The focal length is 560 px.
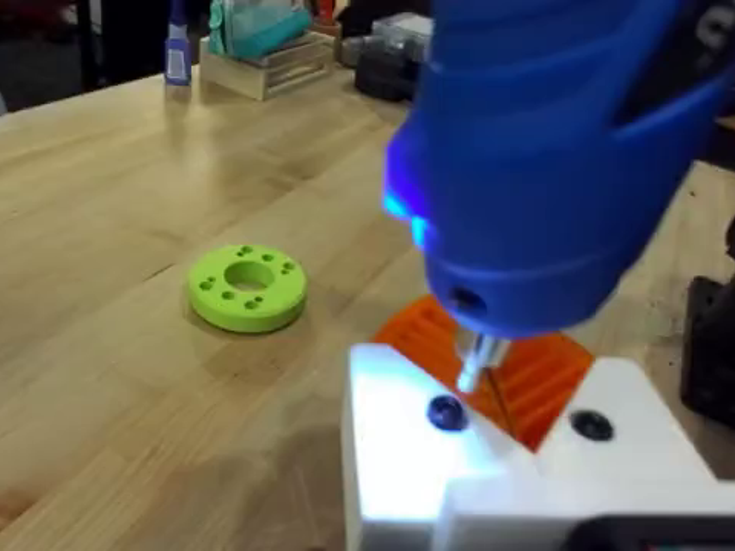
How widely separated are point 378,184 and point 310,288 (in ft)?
0.700

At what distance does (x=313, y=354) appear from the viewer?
393 mm

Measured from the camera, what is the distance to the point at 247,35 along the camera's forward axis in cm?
68.9

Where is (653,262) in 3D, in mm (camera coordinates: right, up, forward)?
(295, 13, 605)

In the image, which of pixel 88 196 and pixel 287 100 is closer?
pixel 88 196

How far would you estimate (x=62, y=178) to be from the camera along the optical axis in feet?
1.667

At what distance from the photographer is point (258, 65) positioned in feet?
2.398

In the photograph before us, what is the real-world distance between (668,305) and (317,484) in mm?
396

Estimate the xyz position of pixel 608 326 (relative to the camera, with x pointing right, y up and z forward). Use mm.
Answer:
(206, -44, 497)

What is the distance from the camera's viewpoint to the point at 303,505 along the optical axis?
0.300 m

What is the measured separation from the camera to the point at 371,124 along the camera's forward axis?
76.0cm

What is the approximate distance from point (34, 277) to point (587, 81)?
1.358ft

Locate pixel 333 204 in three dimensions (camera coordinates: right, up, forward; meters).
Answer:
(-0.036, 0.073, 0.569)

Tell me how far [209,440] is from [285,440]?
0.045 meters

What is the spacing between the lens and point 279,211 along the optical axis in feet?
1.762

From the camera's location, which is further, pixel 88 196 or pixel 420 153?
pixel 88 196

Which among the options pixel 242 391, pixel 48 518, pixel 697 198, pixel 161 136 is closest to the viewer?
pixel 48 518

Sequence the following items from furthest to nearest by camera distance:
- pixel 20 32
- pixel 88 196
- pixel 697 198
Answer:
pixel 20 32 > pixel 697 198 > pixel 88 196

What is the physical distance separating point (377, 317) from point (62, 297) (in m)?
0.234

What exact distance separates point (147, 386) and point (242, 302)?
86 mm

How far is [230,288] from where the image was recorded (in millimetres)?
398

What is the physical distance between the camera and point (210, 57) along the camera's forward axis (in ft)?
2.490

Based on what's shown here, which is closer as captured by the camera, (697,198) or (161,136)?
(161,136)
